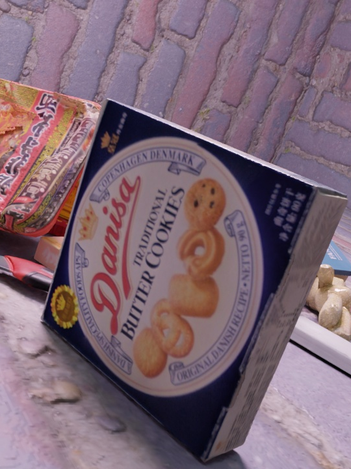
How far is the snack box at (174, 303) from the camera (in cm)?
40.6
